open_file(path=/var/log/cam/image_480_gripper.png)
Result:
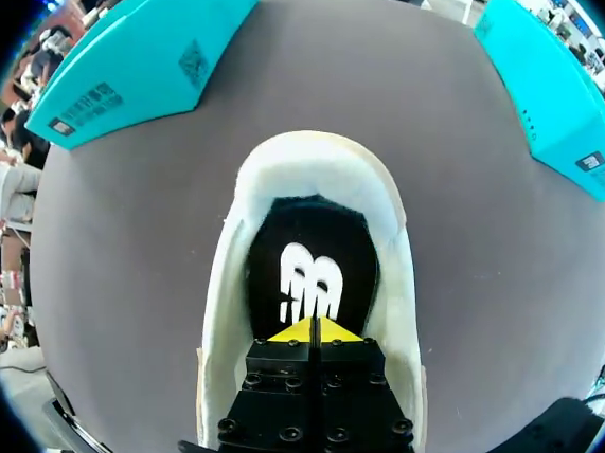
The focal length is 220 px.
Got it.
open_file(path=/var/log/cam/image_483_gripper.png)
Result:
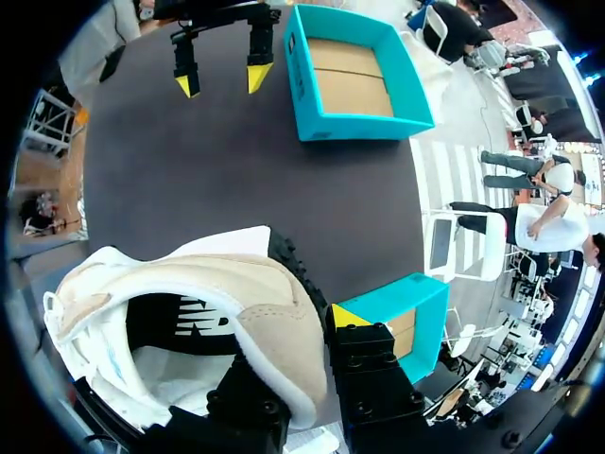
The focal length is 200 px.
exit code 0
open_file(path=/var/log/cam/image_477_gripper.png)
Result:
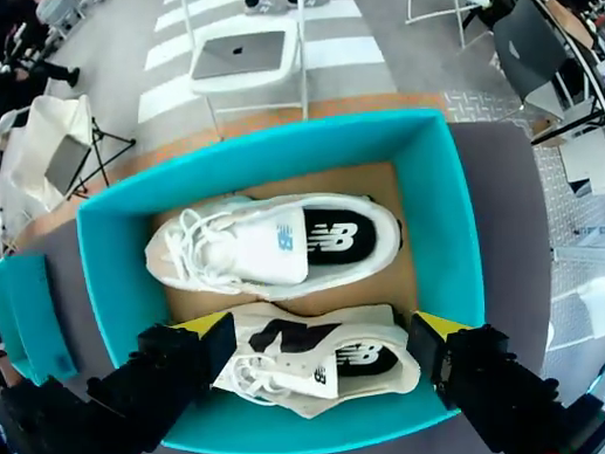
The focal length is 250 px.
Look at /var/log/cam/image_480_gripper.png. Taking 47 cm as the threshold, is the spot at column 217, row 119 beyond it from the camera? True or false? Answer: False
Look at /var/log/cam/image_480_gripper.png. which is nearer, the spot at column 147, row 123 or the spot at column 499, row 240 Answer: spot at column 499, row 240
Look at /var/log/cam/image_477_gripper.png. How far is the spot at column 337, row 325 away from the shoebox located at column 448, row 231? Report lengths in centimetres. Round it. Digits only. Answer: 15
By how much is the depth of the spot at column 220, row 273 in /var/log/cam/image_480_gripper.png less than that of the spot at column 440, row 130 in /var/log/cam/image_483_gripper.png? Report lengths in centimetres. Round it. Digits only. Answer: 145
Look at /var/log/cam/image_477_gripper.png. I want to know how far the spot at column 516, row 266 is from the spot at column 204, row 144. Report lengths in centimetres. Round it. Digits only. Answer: 128
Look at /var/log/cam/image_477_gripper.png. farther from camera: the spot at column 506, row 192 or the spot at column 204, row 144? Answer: spot at column 204, row 144
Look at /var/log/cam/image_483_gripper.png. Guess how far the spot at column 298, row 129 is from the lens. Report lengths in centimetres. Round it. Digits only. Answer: 41
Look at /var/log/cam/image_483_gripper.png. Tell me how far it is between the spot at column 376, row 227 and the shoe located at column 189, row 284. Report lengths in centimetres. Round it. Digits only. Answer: 48
